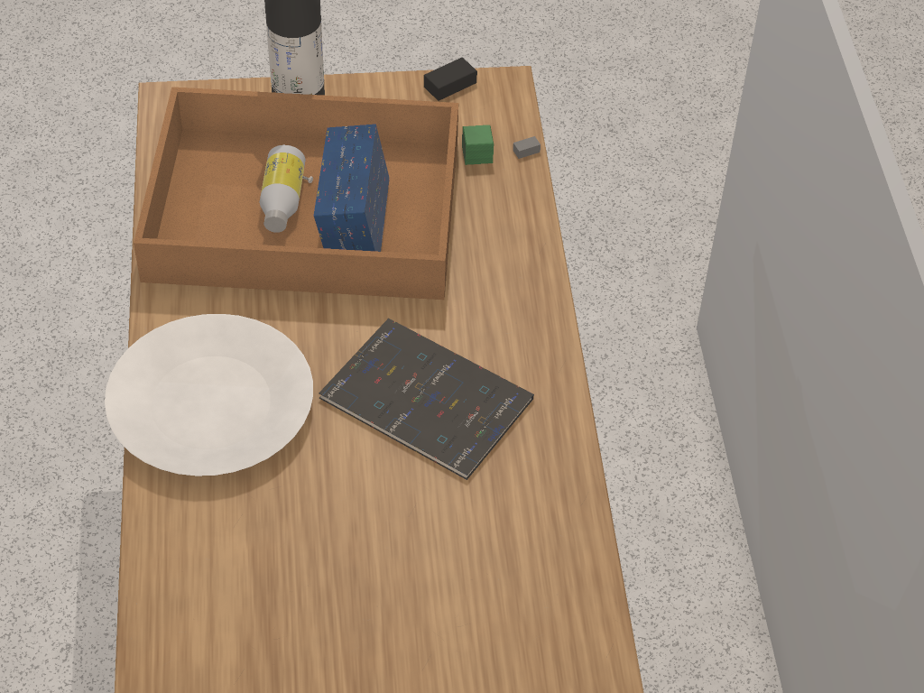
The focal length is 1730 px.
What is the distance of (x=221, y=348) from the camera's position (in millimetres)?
2196

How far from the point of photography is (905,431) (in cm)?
200.0

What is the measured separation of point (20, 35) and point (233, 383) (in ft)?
5.502

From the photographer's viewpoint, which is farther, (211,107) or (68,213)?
(68,213)

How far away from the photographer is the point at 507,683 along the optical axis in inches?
75.05

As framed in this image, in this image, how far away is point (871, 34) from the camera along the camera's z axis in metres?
3.630

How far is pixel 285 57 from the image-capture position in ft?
7.866

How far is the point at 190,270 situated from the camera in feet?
7.387

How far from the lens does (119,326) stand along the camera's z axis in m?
3.064

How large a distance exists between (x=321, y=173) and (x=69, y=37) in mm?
1494

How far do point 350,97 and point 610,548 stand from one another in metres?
0.768

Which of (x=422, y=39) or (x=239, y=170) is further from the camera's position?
(x=422, y=39)

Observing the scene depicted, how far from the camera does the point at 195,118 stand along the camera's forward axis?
96.14 inches

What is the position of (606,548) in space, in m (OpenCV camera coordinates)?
(0.169, 0.236, 2.024)

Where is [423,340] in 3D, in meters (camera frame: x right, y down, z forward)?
(-0.049, -0.007, 2.209)

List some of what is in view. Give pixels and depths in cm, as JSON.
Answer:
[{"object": "box", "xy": [352, 189], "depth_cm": 223.9}, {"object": "cube", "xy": [477, 144], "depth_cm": 240.4}]

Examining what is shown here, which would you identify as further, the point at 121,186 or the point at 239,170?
the point at 121,186

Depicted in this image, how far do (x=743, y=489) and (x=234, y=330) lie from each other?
99.3cm
